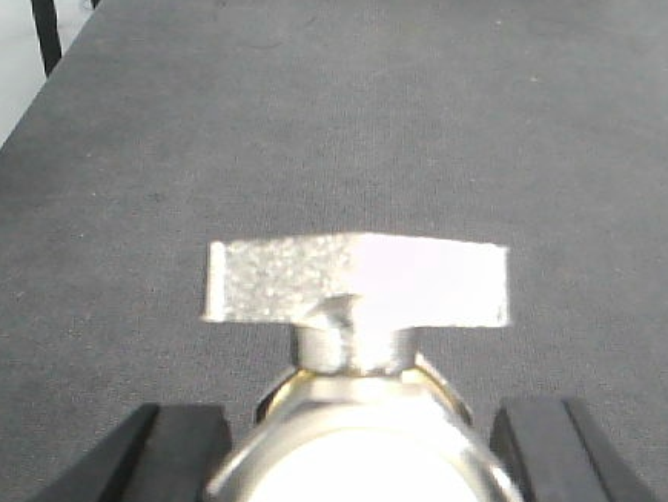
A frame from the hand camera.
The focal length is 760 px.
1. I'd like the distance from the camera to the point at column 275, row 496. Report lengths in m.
Its depth is about 0.091 m.
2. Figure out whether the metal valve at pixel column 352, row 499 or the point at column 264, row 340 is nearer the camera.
I'd say the metal valve at pixel column 352, row 499.
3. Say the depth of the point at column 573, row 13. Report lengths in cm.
Depth: 79.8 cm.
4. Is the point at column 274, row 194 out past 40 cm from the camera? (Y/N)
Y.
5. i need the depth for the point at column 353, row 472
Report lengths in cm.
The depth is 9.1 cm.
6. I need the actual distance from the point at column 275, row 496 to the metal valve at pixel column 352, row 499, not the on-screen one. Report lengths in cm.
The distance is about 0.9 cm.
